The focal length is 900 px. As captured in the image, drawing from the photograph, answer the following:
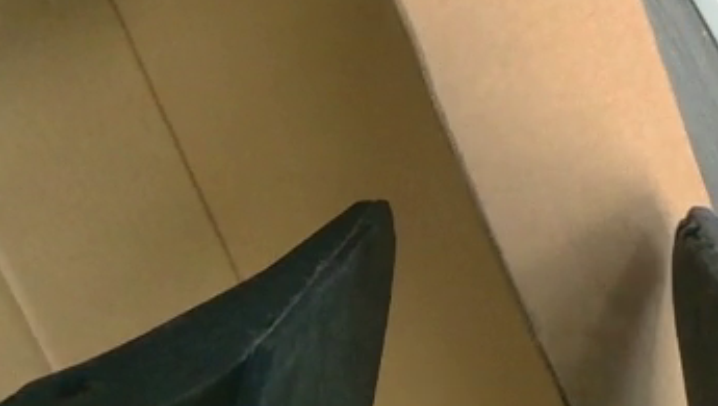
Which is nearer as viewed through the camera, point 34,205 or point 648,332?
point 648,332

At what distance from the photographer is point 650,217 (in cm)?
14.5

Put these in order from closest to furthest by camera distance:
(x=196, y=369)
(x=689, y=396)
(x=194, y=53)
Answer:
(x=196, y=369) → (x=689, y=396) → (x=194, y=53)

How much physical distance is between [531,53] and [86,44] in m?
0.177

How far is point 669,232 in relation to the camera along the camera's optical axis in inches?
5.82

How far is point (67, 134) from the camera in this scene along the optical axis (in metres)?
0.275

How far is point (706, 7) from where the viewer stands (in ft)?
1.598

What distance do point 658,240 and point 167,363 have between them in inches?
3.51

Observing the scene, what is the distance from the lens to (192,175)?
29.5 cm

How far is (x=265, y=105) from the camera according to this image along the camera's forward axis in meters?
0.243

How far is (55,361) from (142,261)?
35 millimetres

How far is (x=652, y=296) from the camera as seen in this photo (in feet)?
0.479

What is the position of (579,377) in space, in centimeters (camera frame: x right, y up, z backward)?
(3.4, -2.7, -13.7)

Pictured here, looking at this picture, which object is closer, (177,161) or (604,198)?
(604,198)

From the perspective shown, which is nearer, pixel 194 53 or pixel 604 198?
pixel 604 198

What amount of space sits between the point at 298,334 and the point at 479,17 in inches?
2.06

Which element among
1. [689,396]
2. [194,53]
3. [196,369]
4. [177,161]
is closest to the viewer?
[196,369]

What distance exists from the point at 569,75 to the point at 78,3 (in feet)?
0.590

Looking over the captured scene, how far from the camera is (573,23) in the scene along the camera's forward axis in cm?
13.5

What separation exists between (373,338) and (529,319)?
0.93 inches

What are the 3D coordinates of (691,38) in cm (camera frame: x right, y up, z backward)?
(19.1, 9.4, -49.0)

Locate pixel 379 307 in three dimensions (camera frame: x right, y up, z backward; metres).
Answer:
(0.004, -0.016, -0.144)

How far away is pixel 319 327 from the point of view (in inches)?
4.30
